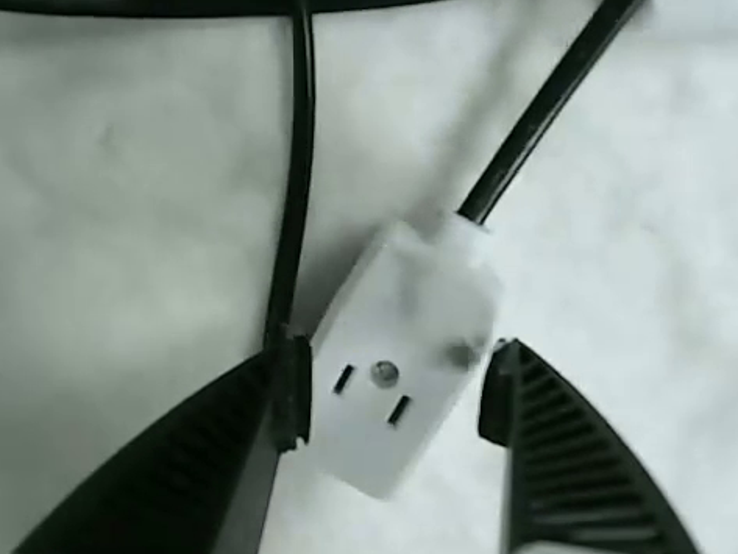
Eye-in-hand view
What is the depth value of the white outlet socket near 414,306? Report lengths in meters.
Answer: 0.131 m
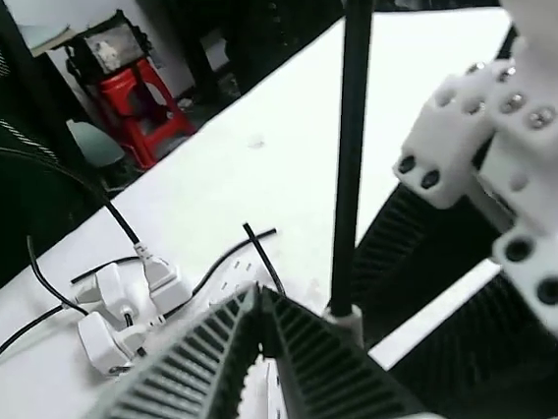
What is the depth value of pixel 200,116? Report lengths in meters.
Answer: 2.573 m
